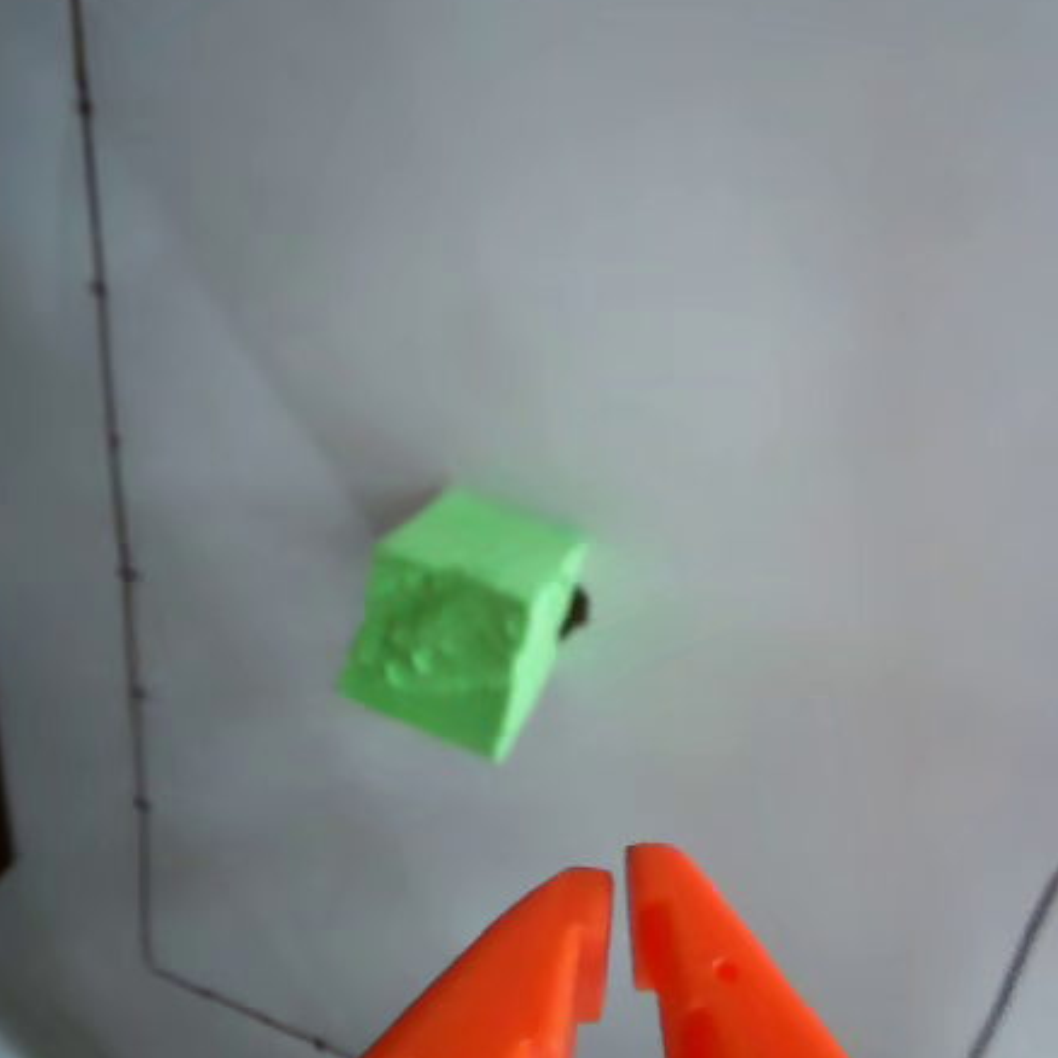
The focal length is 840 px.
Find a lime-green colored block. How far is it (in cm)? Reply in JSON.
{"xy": [469, 588], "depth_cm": 14.1}
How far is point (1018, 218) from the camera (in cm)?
13.4
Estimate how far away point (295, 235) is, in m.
0.165
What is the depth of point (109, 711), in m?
0.211
